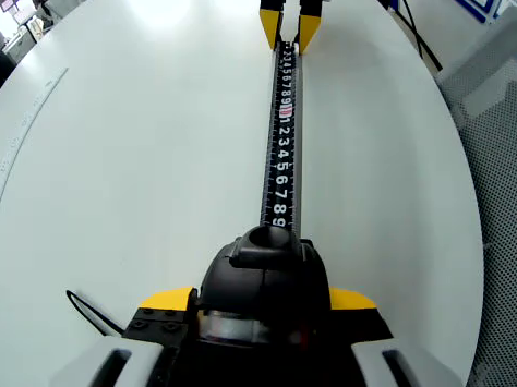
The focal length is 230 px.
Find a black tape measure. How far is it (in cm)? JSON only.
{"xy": [280, 192], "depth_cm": 14.9}
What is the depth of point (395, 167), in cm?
16.4
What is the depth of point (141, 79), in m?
0.21
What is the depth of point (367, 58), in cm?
22.5
